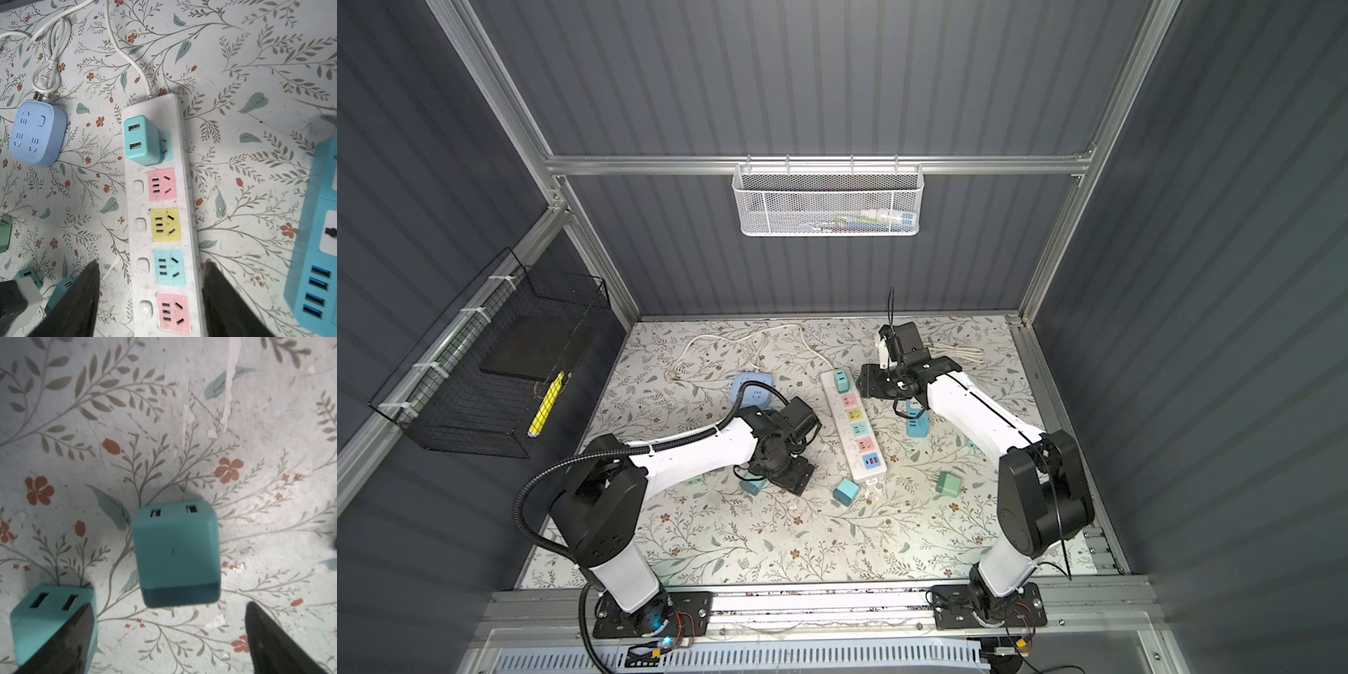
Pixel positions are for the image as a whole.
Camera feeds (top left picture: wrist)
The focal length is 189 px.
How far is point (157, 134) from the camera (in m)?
0.209
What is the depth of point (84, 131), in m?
0.313
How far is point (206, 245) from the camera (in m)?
0.221
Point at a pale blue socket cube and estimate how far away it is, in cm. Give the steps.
Pixel: (38, 131)
Endpoints: (29, 163), (46, 103)
Span in pixels = √((46 − 29)² + (163 − 103)²) = 62 px
Physical span ≈ 9.7 cm
Distance from the camera = focal length × physical span ÷ span in pixels = 189 × 9.7 ÷ 62 = 29.6 cm
